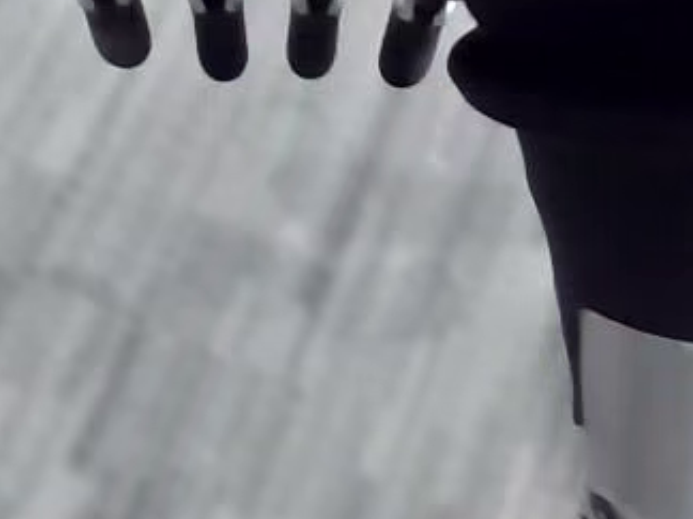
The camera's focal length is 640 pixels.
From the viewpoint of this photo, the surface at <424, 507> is 32.5 inches away.
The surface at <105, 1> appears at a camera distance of 4.7 inches.
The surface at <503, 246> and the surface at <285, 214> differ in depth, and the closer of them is the surface at <285, 214>.
